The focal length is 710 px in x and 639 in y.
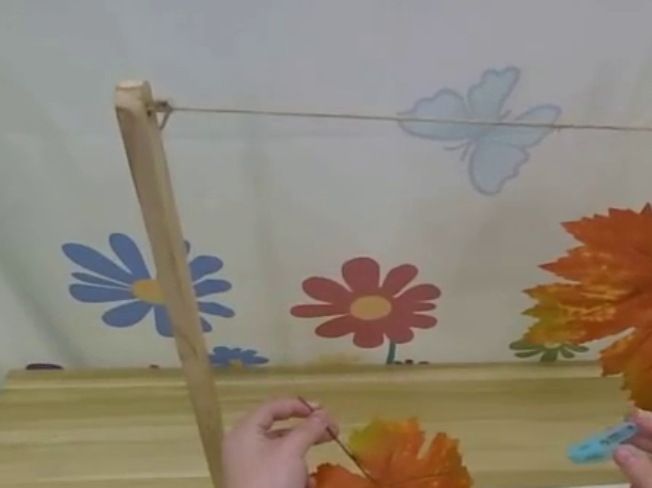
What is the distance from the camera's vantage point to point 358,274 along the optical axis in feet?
2.284

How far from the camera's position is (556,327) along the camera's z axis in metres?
0.479

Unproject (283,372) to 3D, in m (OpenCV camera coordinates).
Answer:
(-0.049, 0.166, 0.837)

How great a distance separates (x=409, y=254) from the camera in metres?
0.675

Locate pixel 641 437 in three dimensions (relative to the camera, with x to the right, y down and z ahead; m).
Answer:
(0.229, 0.153, 0.478)

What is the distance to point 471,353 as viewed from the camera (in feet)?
2.608

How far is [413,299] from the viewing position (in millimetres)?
721

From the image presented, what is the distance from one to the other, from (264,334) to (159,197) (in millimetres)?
409

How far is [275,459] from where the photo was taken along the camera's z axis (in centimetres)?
46.8

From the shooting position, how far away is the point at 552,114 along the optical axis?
0.562 m

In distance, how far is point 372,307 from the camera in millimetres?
729

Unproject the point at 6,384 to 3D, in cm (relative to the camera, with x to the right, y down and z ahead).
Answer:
(-35.9, 18.0, 84.9)

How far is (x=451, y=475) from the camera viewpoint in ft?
1.781
